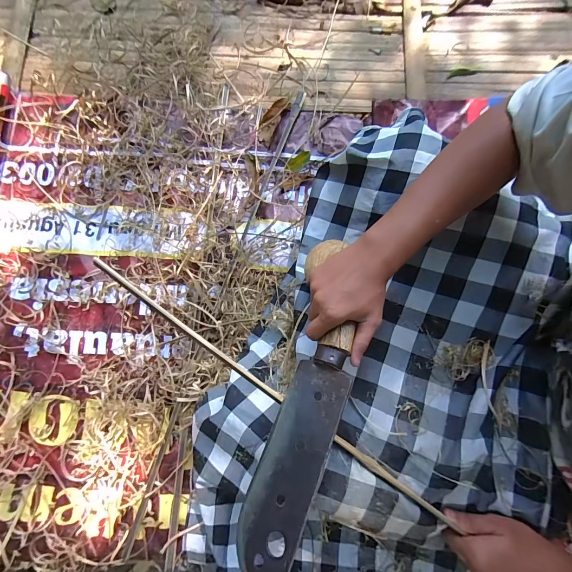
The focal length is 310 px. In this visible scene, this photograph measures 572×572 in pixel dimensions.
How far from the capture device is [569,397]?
1.026 feet

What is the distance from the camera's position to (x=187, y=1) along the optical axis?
0.692 meters

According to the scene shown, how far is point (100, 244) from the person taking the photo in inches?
23.41

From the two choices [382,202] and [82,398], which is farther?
[82,398]

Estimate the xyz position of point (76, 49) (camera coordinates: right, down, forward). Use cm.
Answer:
(-46.5, -52.5, 68.7)

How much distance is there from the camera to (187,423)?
517mm

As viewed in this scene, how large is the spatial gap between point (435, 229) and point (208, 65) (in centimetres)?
63.3

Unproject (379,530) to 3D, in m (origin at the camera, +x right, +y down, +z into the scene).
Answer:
(0.110, 0.285, 0.362)

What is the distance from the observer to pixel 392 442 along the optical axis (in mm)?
364

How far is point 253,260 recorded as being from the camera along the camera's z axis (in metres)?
0.577

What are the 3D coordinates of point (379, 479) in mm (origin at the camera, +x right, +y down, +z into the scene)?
(107, 222, 356)

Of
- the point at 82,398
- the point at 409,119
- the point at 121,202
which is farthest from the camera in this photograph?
the point at 121,202

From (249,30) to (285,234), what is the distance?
486 millimetres

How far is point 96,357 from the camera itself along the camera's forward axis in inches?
21.98

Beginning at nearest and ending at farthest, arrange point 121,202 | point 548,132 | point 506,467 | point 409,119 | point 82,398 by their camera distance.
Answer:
point 548,132, point 506,467, point 409,119, point 82,398, point 121,202

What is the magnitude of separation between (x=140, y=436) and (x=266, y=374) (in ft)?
0.856

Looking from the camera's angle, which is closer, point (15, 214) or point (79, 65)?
point (15, 214)

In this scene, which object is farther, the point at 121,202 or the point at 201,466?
the point at 121,202

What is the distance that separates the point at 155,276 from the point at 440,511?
0.546 m

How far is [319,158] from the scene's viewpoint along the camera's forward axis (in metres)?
0.628

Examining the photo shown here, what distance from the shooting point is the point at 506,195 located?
1.294 ft

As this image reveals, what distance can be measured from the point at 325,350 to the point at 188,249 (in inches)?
13.48

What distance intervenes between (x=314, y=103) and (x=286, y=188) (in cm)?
21.1
